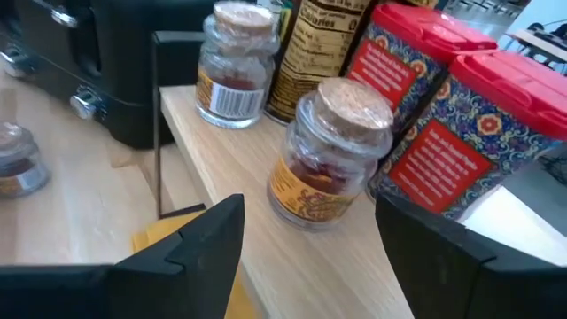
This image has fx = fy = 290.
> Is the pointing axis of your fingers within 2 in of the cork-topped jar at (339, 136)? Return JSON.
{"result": true}
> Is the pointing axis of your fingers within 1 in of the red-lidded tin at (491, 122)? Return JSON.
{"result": false}
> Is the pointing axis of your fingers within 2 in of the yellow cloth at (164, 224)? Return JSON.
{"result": false}
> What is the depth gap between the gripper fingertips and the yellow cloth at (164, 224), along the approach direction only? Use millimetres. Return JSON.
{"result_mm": 127}
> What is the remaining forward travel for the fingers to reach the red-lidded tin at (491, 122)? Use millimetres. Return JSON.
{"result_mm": 7}
